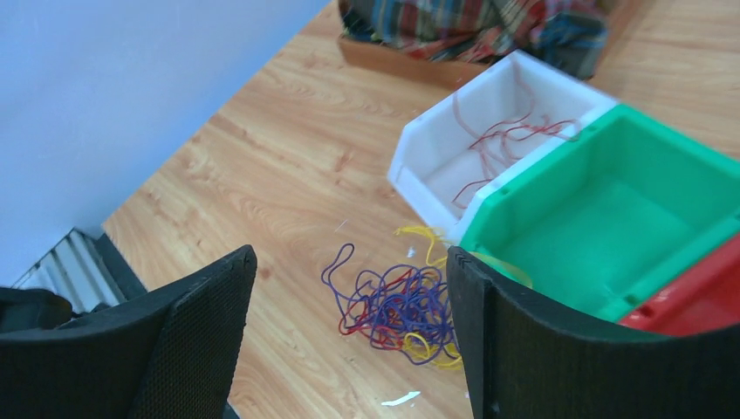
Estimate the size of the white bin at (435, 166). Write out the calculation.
True span ≈ 18.8 cm
Opposite edges: (409, 203), (560, 71)
Span in pixels = √((560 - 409)² + (203 - 71)²) = 201 px
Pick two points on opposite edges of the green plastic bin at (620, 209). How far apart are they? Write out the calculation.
True span ≈ 12.4 cm
Opposite edges: (558, 147), (662, 287)
Span in pixels = √((662 - 558)² + (287 - 147)²) = 174 px
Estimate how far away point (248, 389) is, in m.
0.367
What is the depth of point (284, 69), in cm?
67.2
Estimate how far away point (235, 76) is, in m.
0.711
